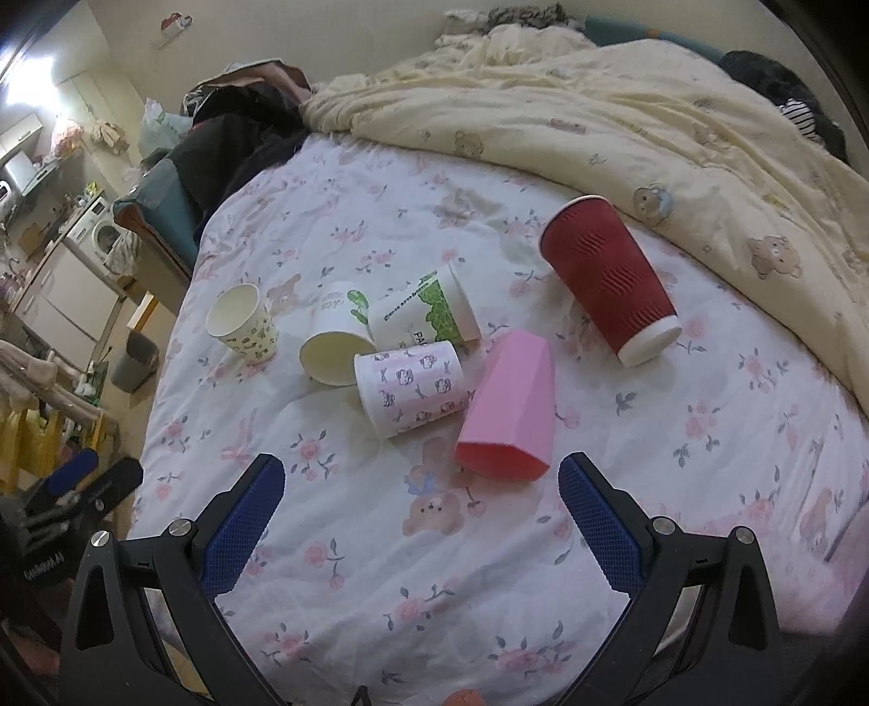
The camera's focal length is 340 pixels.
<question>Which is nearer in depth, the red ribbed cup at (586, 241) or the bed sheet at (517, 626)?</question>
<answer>The bed sheet</answer>
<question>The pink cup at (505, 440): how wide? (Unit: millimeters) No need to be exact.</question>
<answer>56 mm</answer>
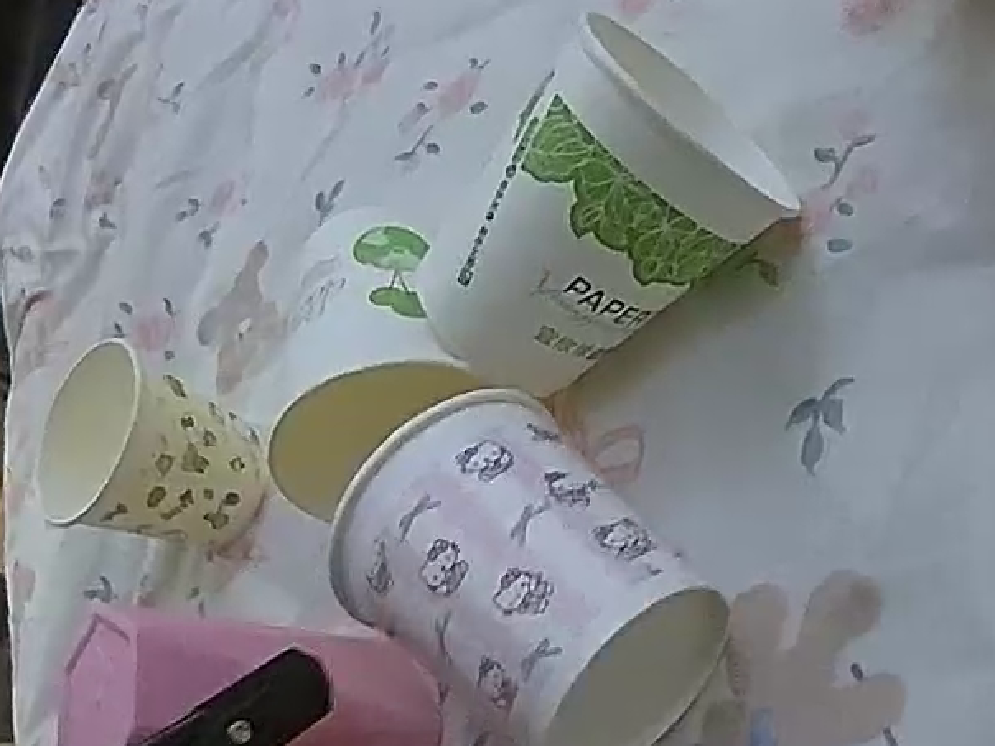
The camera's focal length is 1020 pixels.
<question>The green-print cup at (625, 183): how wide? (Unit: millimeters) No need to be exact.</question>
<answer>55 mm</answer>
